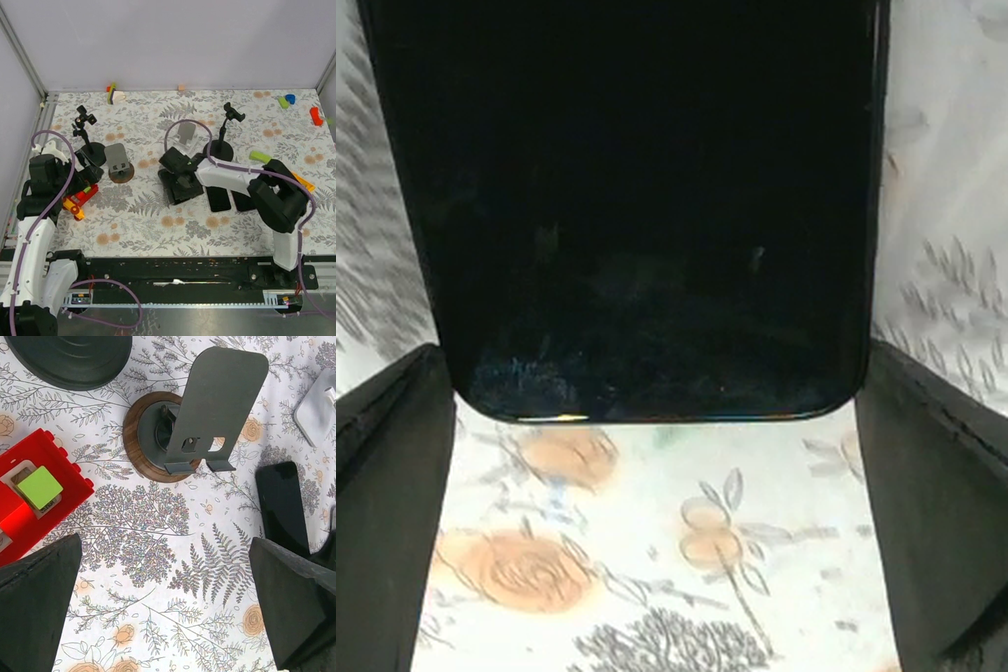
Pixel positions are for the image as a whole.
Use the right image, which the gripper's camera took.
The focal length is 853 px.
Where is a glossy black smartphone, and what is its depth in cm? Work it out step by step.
Location: (625, 93)
Edge pixels: (381, 101), (883, 101)
Span in the image = 883 - 381 = 502 px
Physical span ≈ 7.0 cm
Depth = focal length × physical span / span in the image = 853 × 7.0 / 502 = 11.9 cm
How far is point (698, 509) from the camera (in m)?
0.175
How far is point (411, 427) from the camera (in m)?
0.121
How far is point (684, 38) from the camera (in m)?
0.113
